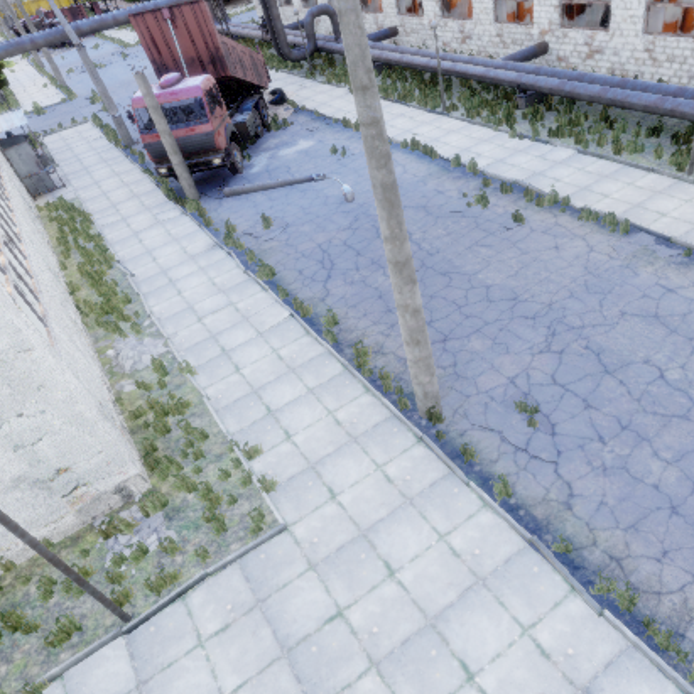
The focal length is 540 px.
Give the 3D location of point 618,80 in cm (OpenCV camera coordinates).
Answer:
(1020, -986, 2000)

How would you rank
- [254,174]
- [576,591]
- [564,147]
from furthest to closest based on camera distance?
1. [254,174]
2. [564,147]
3. [576,591]

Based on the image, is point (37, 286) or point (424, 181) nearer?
point (37, 286)

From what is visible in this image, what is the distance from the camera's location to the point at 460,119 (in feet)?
78.9

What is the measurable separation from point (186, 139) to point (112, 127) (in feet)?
54.9

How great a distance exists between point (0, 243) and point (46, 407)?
453 cm

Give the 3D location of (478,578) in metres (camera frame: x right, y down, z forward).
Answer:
(2.07, 3.64, 7.98)

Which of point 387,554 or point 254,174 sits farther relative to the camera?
point 254,174

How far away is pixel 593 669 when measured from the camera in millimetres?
6556

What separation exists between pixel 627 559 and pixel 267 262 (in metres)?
13.6

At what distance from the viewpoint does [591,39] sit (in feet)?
78.6

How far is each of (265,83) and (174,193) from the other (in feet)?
29.4

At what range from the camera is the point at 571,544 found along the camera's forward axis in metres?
7.70

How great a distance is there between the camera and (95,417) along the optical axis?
1021cm

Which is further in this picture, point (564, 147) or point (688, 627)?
point (564, 147)

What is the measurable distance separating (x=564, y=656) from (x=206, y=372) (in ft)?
33.8

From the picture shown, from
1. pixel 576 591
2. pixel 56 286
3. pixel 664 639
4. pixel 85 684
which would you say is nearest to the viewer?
pixel 664 639

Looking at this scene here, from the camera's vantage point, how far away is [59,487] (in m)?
10.4

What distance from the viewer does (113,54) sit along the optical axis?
5928cm

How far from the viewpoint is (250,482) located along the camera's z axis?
1072 centimetres

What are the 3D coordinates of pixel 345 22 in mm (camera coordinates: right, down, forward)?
(36, -3829, 6889)

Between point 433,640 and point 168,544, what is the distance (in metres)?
5.00

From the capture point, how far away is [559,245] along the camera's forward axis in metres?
14.7
